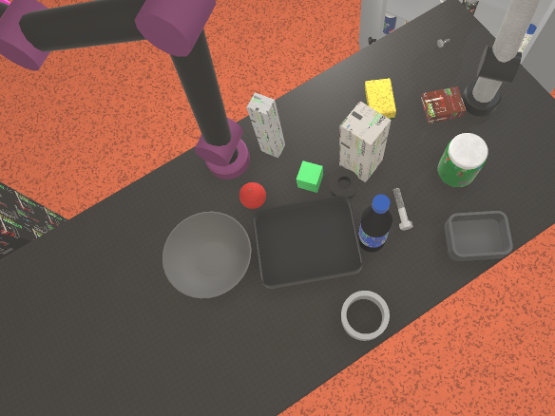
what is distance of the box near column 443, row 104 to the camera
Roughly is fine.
About 41 inches.
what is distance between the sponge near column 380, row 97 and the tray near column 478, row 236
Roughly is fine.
Close to 16 inches.
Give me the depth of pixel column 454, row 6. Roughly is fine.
It's about 46 inches away.
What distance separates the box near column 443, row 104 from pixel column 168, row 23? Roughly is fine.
Somewhere around 27 inches.
